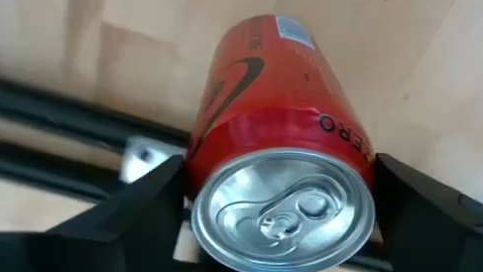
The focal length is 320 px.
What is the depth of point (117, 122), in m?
0.207
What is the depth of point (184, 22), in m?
0.186
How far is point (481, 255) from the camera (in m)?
0.055
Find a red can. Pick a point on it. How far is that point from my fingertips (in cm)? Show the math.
Where the fingertips would meet: pixel (268, 168), depth ≈ 11.0 cm
Red can: pixel (267, 129), depth ≈ 8.3 cm
Ahead = object depth − fingertip depth = 8.3 − 11.0 = -2.7 cm
Right of the fingertips ≈ -0.3 cm
Down from the fingertips ≈ -1.5 cm
Straight-line distance = √(ahead² + right² + down²) = √((-2.7)² + (-0.3)² + (-1.5)²) = 3.1 cm
